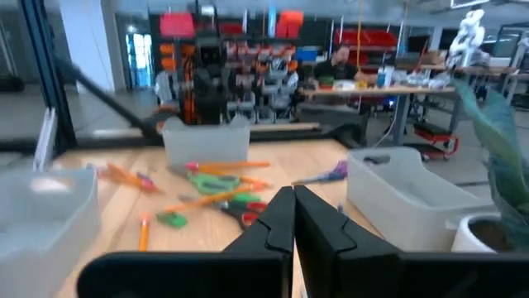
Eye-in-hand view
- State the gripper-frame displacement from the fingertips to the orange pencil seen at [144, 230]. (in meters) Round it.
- 0.18 meters left, then 0.18 meters down, then 0.21 meters forward.
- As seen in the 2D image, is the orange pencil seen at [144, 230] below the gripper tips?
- Yes.
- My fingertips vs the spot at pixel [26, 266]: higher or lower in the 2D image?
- Higher.
